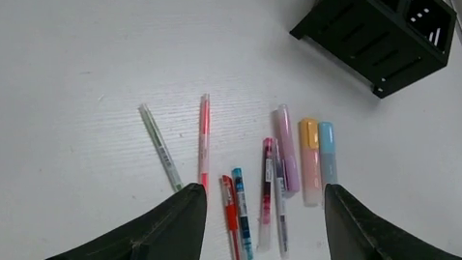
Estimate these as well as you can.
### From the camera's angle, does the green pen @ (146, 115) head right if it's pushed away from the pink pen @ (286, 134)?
no

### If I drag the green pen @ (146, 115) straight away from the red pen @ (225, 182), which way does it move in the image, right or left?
left

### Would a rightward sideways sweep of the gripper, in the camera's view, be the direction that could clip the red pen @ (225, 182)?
no

